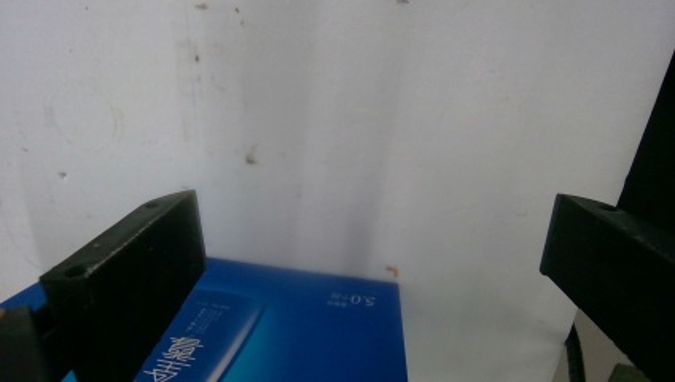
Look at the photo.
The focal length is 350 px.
camera-to-spot at (223, 196) distance: 0.261m.
straight-line distance the blue box at (277, 327) to the spot at (578, 34): 0.253m.
depth of the spot at (210, 155): 0.251m.
the blue box at (277, 327) distance from viewpoint: 0.213m.
